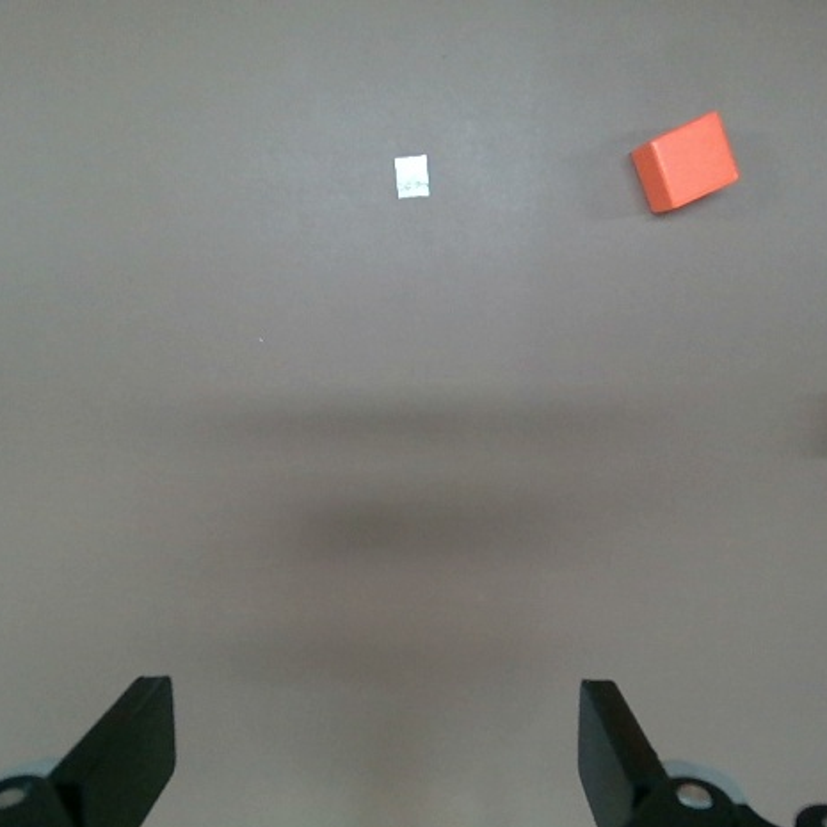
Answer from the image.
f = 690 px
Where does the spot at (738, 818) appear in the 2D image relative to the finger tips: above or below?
below
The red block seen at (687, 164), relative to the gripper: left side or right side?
right
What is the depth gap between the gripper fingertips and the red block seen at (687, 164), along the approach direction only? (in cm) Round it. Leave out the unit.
33
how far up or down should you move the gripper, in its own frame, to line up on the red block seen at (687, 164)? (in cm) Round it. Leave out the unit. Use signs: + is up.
22
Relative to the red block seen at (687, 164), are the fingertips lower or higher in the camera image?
lower
